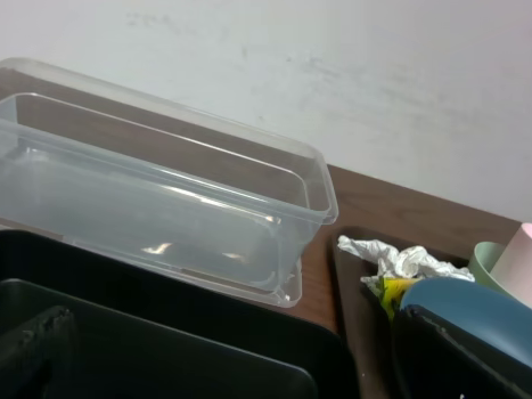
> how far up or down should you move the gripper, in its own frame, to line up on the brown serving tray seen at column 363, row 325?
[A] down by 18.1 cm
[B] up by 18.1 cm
A
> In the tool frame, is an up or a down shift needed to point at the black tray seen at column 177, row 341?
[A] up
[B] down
B
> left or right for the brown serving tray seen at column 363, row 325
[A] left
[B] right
B
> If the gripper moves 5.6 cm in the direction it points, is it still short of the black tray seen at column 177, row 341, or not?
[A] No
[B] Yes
B
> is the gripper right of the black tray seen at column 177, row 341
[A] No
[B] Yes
B
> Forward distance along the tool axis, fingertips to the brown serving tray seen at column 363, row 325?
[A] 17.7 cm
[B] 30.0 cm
A
